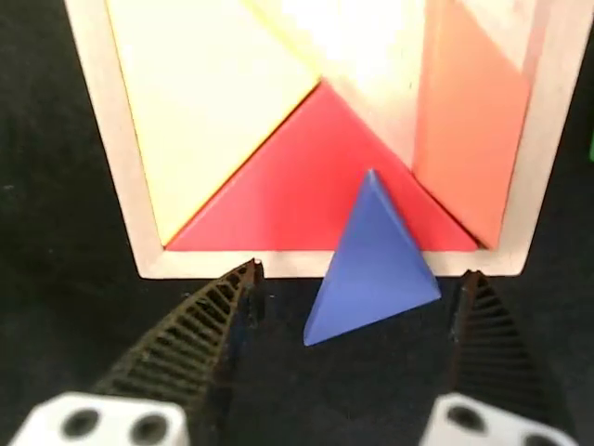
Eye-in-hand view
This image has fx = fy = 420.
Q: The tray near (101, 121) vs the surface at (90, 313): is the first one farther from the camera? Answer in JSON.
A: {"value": false}
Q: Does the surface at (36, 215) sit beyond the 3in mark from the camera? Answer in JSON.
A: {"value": true}
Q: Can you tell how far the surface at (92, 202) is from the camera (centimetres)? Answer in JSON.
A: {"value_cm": 14.2}
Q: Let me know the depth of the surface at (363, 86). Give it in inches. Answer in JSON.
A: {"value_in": 4.6}
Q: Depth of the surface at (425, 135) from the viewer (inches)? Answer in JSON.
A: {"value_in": 4.7}
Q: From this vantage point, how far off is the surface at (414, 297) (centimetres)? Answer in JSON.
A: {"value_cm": 13.1}
